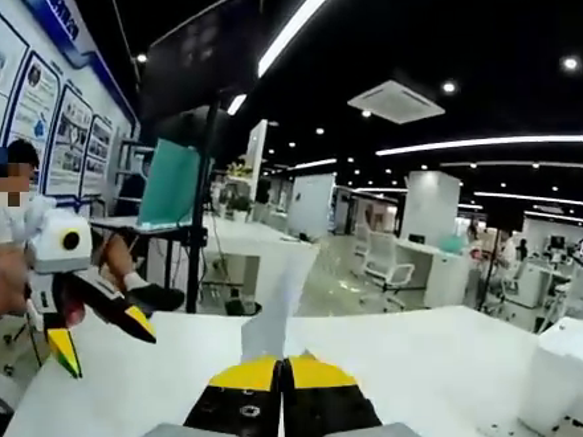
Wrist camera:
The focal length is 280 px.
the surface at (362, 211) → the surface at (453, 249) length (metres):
2.17
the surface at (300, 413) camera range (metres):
0.06
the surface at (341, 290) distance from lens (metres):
3.81
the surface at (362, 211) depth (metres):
5.50
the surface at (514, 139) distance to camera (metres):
2.99
